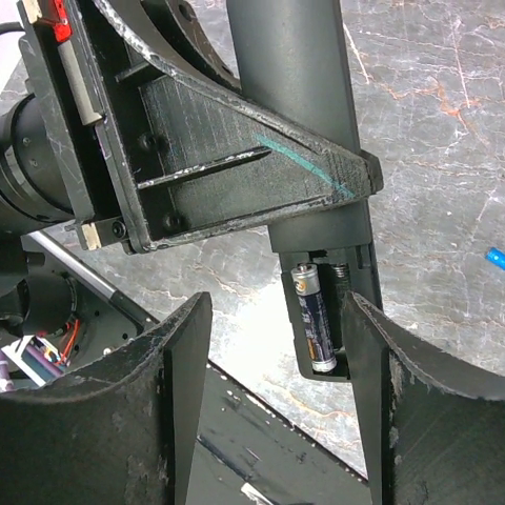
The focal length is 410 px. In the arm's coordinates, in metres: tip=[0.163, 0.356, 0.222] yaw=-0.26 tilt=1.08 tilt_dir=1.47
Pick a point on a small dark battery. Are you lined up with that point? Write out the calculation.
Small dark battery: pixel (306, 276)
Going straight down, the gripper lands at: (285, 305)
Gap right in the picture ≈ 0.011 m
Gap up in the picture ≈ 0.010 m
Picture right, in the arm's axes = (cos(yaw), sin(yaw)) = (cos(-0.26), sin(-0.26)) = (0.966, -0.257)
Picture up, in the arm's axes = (-sin(yaw), cos(yaw)) = (0.257, 0.966)
Move = gap right × picture right + gap up × picture up = 0.011 × (0.966, -0.257) + 0.010 × (0.257, 0.966) = (0.013, 0.007) m
Goal = tip + move = (0.163, 0.356) + (0.013, 0.007) = (0.176, 0.363) m
Distance to move = √(0.013² + 0.007²) = 0.015 m
Lined up (within 0.02 m)? 0.015 < 0.02, so yes
